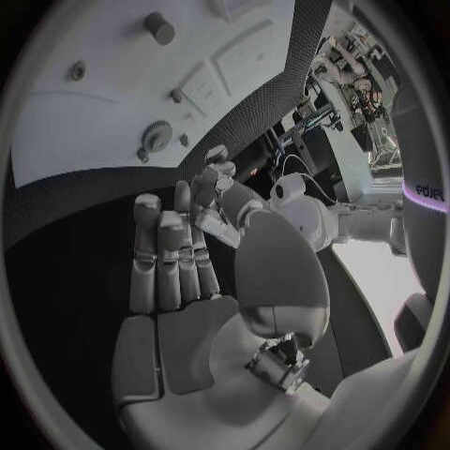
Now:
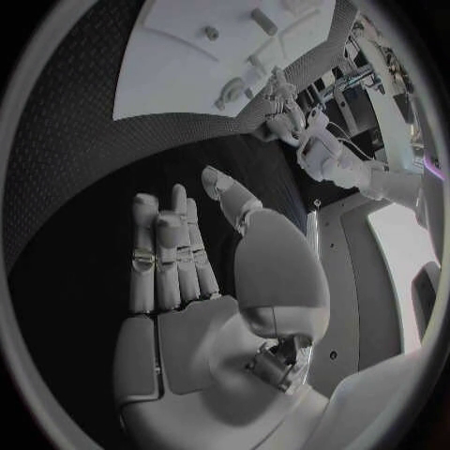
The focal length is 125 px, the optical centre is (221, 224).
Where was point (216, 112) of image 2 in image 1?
[144, 162]
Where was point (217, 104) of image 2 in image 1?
[139, 154]
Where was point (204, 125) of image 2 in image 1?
[134, 177]
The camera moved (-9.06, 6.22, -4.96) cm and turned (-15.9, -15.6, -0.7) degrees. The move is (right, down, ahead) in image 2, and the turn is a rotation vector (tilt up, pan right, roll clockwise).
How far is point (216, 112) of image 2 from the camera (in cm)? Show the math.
Same point in image 1: (144, 162)
Lens distortion: too large to triangulate
Depth ≈ 28.3 cm
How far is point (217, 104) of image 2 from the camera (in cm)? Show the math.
Same point in image 1: (139, 154)
Lens distortion: too large to triangulate
Depth ≈ 24.2 cm
